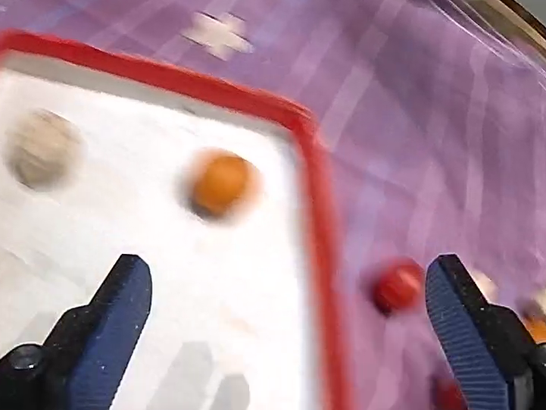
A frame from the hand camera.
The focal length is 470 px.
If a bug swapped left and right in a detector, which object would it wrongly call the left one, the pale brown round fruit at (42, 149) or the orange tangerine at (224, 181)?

the orange tangerine

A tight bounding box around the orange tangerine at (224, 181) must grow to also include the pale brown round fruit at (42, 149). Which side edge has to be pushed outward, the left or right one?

left

